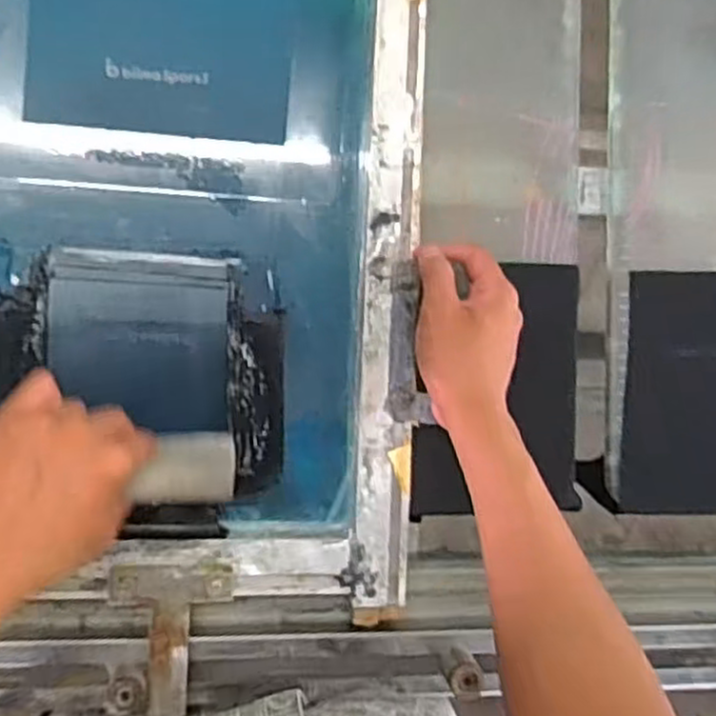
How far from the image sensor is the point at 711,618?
2.032ft

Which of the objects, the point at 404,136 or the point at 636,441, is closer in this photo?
the point at 404,136

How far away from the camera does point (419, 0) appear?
1.683 ft

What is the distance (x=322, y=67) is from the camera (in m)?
0.530

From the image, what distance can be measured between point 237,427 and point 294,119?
0.229 metres

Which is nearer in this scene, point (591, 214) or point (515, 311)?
point (515, 311)

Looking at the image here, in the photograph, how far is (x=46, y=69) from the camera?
498mm

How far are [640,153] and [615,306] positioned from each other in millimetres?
123

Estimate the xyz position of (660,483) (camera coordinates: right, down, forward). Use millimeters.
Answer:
(281, 109, 728)

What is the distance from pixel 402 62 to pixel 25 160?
11.10 inches

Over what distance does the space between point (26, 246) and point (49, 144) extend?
75mm

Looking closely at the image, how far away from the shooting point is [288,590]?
541 millimetres

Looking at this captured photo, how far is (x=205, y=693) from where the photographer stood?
0.553m

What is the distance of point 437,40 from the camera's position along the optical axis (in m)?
0.550

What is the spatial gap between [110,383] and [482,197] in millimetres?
309

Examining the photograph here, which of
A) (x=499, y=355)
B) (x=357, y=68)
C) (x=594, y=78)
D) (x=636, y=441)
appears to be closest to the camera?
(x=499, y=355)

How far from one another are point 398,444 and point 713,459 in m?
0.326

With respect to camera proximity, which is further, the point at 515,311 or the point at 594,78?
the point at 594,78

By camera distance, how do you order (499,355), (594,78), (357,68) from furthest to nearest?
(594,78), (357,68), (499,355)

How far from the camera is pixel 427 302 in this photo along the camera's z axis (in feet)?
1.576

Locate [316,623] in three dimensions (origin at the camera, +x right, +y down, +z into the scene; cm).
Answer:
(-3.1, 18.4, 56.5)

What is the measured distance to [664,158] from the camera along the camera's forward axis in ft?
1.899

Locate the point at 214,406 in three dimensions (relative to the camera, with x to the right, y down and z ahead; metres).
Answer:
(-0.104, 0.030, 0.538)
